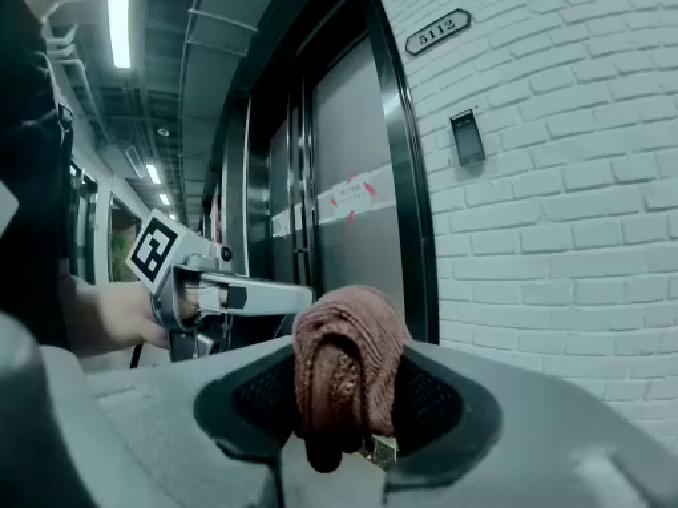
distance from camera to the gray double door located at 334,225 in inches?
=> 48.5 in
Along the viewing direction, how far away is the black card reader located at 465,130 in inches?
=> 18.3 in
